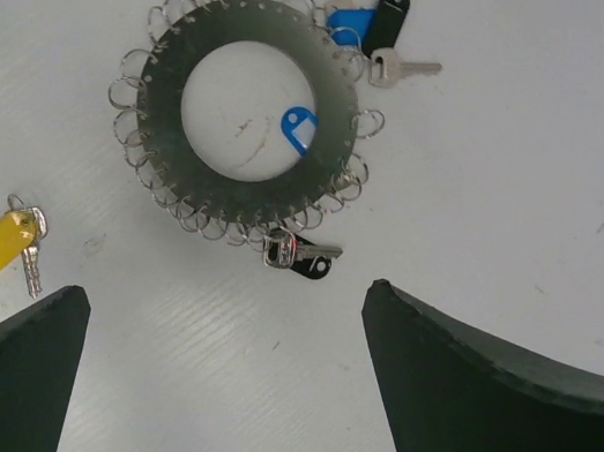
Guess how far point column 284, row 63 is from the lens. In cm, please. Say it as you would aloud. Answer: Thirty-two centimetres.
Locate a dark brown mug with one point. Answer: Not in this picture.
